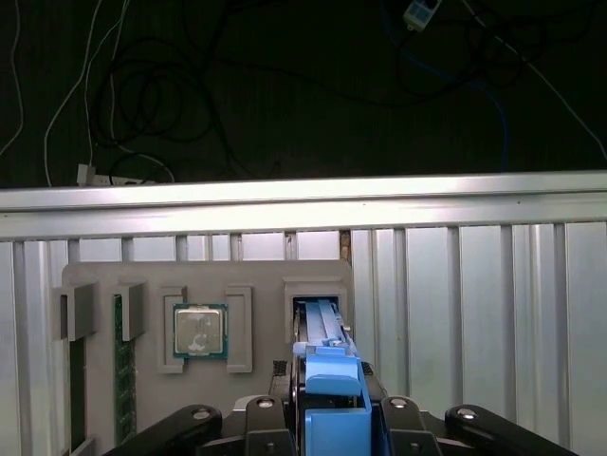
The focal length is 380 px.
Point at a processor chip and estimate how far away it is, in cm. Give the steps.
Pixel: (201, 332)
Opposite edges: (174, 331), (226, 331)
Apparent size = 226 − 174 = 52 px
True size ≈ 3.5 cm
Depth = focal length × true size / apparent size = 380 × 3.5 / 52 = 25.6 cm
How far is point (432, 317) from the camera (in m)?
0.276
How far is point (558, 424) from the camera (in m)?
0.278
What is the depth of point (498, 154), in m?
1.115
